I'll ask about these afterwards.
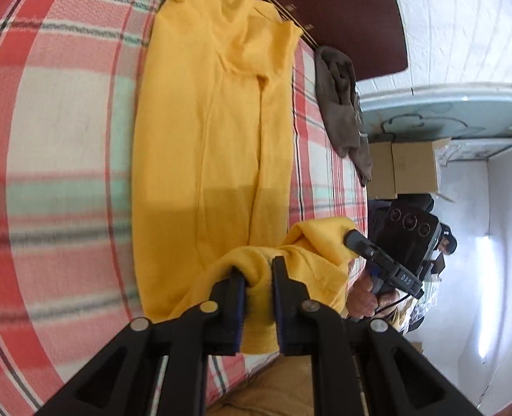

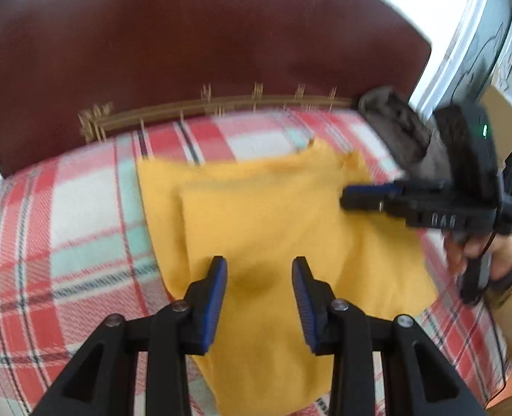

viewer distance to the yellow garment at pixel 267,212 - 175 mm.
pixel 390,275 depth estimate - 168 mm.
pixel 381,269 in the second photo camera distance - 168 mm.
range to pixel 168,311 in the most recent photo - 75 mm.
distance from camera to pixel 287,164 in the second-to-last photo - 275 mm.
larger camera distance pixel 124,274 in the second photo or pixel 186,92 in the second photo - Pixel 186,92 in the second photo.
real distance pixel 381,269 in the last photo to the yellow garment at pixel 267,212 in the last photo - 110 mm.
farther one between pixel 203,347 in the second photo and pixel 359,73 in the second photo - Pixel 359,73 in the second photo.
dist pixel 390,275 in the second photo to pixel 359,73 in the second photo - 384 mm.
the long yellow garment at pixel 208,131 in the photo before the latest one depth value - 185 mm.
